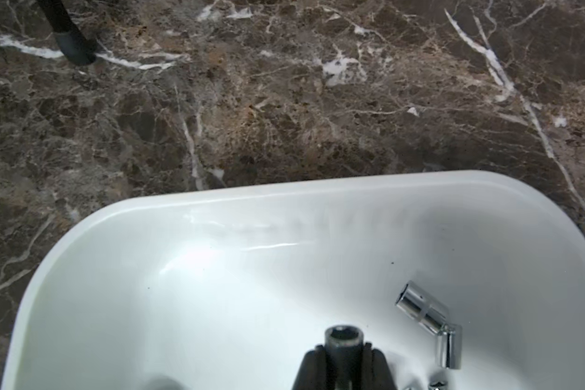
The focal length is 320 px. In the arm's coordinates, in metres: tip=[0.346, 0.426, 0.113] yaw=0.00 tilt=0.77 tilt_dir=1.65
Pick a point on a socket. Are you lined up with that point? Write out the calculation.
Socket: pixel (345, 340)
Spot straight below the gripper: (341, 361)
Error right in the picture ≈ 0.001 m
Error up in the picture ≈ 0.006 m
Picture right, in the arm's axes = (cos(yaw), sin(yaw)) = (cos(0.00), sin(0.00)) = (1.000, 0.000)
Picture up, in the arm's axes = (-sin(yaw), cos(yaw)) = (0.000, 1.000)
Move = error right × picture right + error up × picture up = 0.001 × (1.000, 0.000) + 0.006 × (0.000, 1.000) = (0.001, 0.006) m
Target = tip + move = (0.346, 0.426) + (0.001, 0.006) = (0.347, 0.432) m
Length of the move = √(0.001² + 0.006²) = 0.006 m
Lined up (within 0.02 m)? 0.006 < 0.02, so yes
